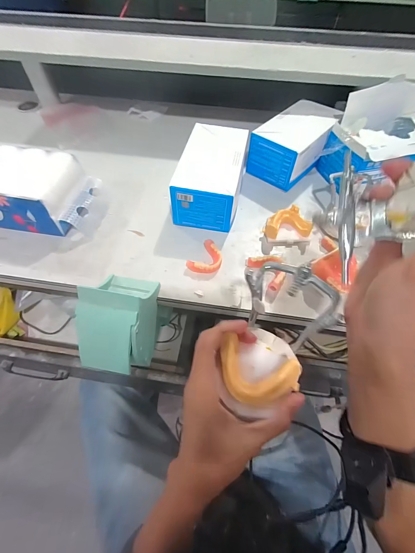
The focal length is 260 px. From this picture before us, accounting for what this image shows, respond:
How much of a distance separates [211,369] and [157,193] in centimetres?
38.9

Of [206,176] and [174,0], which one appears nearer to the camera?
[206,176]

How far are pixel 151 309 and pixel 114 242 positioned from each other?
0.15m

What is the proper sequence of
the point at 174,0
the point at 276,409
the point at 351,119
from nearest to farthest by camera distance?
1. the point at 276,409
2. the point at 351,119
3. the point at 174,0

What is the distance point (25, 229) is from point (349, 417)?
20.85 inches

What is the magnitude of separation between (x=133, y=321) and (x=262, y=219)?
0.29 metres

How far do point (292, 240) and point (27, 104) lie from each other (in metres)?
0.79

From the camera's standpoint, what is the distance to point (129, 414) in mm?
542

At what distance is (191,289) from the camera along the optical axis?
15.46 inches

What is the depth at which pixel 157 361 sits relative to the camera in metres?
0.43

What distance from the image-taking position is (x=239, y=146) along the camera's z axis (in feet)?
1.47

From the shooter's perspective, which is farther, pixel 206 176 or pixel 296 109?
pixel 296 109

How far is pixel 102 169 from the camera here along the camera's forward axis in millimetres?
544

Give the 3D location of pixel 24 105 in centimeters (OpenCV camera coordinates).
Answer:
(-48.5, -45.4, 69.9)

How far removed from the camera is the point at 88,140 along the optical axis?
635mm

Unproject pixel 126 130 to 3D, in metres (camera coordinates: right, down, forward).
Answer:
(-0.199, -0.362, 0.651)

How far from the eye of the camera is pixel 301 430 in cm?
48.9

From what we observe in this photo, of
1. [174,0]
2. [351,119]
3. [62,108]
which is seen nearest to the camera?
[351,119]

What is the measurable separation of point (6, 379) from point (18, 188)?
3.613ft

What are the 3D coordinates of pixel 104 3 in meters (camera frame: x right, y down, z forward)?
(-0.631, -1.678, 1.617)

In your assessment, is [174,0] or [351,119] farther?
[174,0]

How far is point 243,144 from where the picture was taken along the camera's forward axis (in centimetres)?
44.9

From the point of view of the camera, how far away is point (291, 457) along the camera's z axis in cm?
46.5
